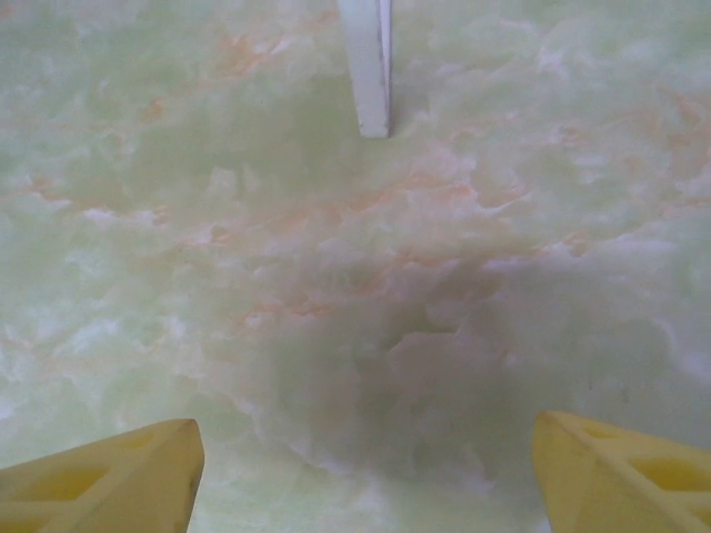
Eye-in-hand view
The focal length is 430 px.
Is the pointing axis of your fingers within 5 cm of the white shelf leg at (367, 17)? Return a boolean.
False
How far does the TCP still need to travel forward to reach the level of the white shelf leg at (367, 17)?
The white shelf leg at (367, 17) is 0.08 m ahead.
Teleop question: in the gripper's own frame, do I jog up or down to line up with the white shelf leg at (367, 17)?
In the tool frame, the vertical direction toward the white shelf leg at (367, 17) is up.
